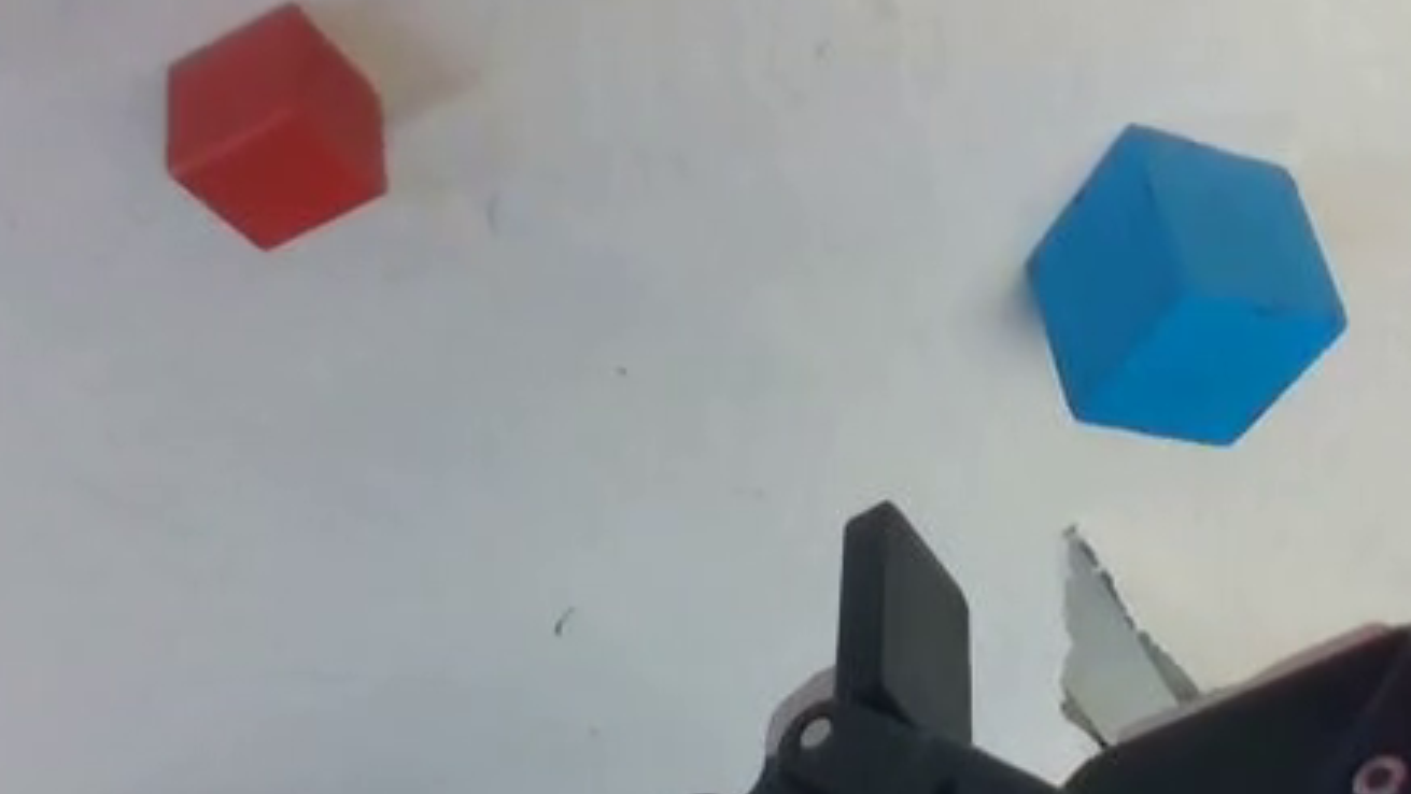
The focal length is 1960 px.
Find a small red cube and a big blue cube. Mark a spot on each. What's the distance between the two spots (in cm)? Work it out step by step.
Small red cube: at (279, 124), depth ≈ 36.8 cm
Big blue cube: at (1183, 279), depth ≈ 43.3 cm
Gap across the image ≈ 17.7 cm
Depth gap = 43.3 - 36.8 = 6.5 cm
Total distance = √(gap across the image² + depth gap²) = √(17.7² + 6.5²) = 18.9 cm
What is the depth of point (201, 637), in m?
0.55
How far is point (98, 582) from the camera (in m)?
0.52
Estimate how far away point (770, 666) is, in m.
0.63
